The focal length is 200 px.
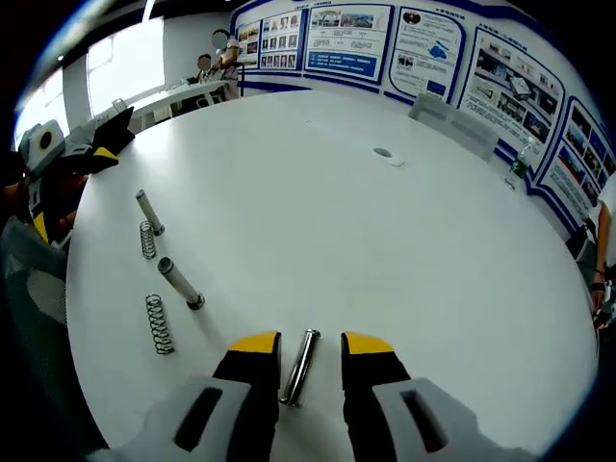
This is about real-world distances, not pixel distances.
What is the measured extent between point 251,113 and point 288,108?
0.120 m

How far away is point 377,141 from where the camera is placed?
0.414m

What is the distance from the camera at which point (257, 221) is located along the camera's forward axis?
0.691ft

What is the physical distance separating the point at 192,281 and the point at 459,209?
0.383 m

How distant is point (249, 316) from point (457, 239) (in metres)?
0.266

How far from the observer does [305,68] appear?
201.6 centimetres

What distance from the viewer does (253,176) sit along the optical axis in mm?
266

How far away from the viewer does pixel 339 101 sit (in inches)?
27.51

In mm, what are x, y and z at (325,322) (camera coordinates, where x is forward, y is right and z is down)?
(148, 11, 65)

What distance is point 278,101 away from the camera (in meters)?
0.613

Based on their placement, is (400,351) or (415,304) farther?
(415,304)

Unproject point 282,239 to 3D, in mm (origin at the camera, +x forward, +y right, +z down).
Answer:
(199, -29, 1)

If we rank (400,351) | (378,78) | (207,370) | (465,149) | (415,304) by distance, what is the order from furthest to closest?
(378,78) → (465,149) → (415,304) → (400,351) → (207,370)

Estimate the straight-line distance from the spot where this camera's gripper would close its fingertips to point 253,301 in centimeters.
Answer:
5.9

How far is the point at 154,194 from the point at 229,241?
6.69 inches

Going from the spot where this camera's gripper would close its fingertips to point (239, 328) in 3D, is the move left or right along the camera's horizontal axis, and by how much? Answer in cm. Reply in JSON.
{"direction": "left", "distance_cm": 5.9}

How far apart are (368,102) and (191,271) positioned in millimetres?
1011

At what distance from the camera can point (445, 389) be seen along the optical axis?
107mm

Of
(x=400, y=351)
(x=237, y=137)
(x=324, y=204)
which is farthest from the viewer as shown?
(x=237, y=137)

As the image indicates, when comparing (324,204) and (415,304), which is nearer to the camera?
(415,304)

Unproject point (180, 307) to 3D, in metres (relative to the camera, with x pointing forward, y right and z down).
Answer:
(0.139, -0.111, 0.059)

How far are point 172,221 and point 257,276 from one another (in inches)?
5.20

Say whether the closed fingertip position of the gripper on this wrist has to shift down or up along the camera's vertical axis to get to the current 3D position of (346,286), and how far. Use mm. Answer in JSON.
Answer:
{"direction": "up", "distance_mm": 20}

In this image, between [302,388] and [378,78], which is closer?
[302,388]

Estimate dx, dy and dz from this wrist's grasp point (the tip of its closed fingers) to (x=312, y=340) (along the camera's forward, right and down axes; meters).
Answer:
(0.005, -0.004, 0.010)

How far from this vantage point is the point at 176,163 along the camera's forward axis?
289mm

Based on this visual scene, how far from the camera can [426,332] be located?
14.4 cm
